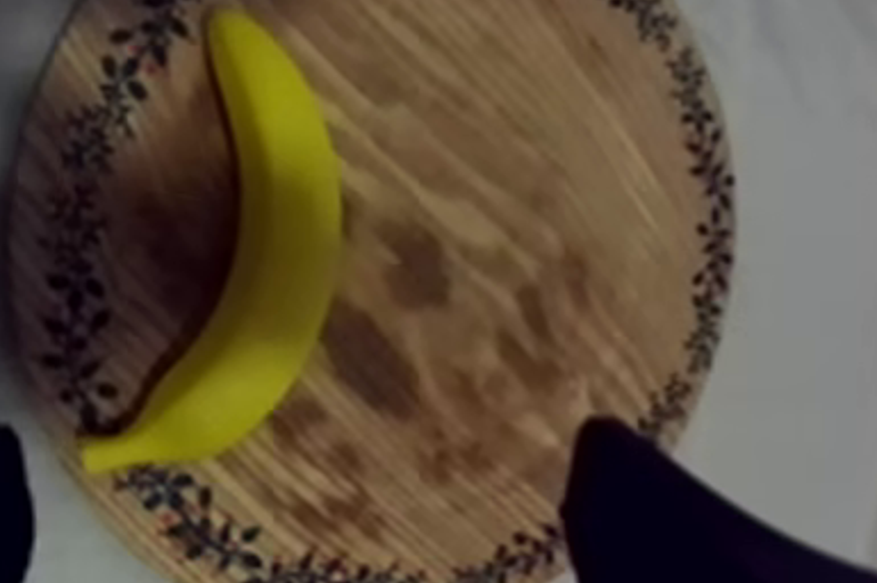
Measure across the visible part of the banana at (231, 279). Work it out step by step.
Physical span ≈ 12.5 cm
Opposite edges: (176, 463), (297, 66)
Apparent span = √((297 - 176)² + (463 - 66)²) = 415 px
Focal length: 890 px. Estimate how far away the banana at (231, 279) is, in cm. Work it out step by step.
Depth = focal length · physical span / apparent span = 890 · 12.5 / 415 = 26.8 cm
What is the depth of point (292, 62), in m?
0.262
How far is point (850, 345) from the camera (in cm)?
43.7
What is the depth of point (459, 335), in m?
0.326
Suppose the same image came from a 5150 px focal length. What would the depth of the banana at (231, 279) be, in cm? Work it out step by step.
Depth = focal length · physical span / apparent span = 5150 · 12.5 / 415 = 155.1 cm
